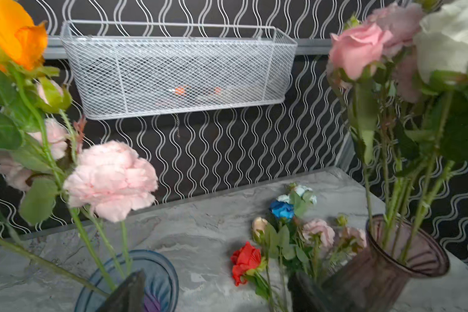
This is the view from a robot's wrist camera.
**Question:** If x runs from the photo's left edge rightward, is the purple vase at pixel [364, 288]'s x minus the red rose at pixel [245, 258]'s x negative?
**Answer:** no

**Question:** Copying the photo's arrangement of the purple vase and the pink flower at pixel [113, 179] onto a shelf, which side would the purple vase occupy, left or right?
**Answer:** right

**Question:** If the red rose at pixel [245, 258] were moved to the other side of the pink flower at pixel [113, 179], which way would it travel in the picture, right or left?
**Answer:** left

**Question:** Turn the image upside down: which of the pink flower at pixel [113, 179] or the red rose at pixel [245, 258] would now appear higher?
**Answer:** the red rose

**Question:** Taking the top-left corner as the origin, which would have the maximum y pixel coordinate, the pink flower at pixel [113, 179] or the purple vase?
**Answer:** the purple vase

